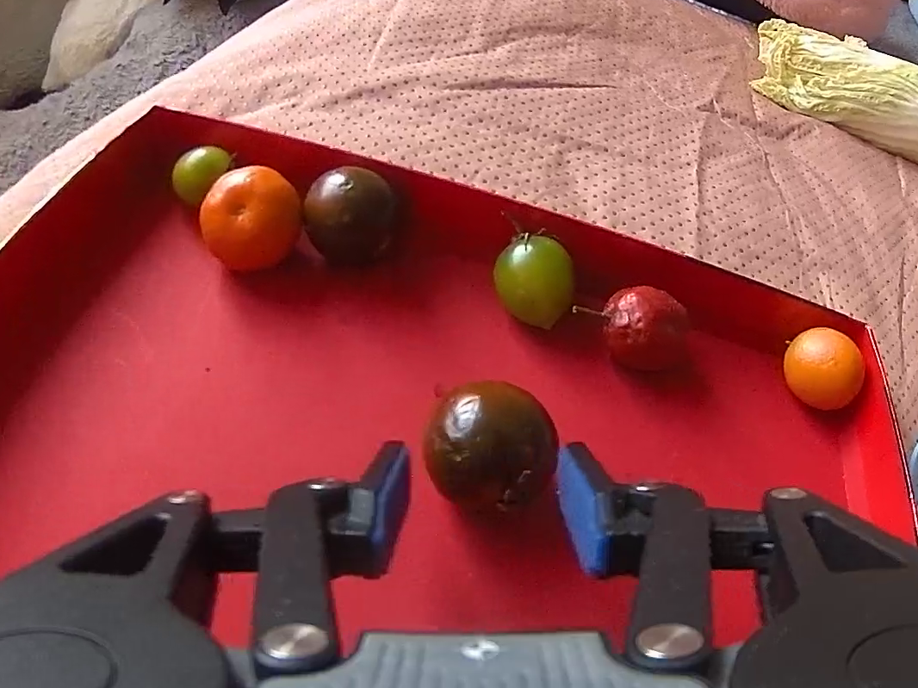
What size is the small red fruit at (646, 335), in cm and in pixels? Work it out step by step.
Real size ≈ 3.2 cm
Opposite edges: (646, 286), (646, 370)
Size in the image = 370 − 286 = 84 px
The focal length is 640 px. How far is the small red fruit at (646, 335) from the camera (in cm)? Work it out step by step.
Depth = focal length × real size ÷ size in the image = 640 × 3.2 ÷ 84 = 24.4 cm
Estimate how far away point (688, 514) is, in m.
0.092
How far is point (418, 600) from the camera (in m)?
0.171
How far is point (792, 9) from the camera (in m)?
0.483
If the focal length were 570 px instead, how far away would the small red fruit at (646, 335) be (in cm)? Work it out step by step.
Depth = focal length × real size ÷ size in the image = 570 × 3.2 ÷ 84 = 21.7 cm
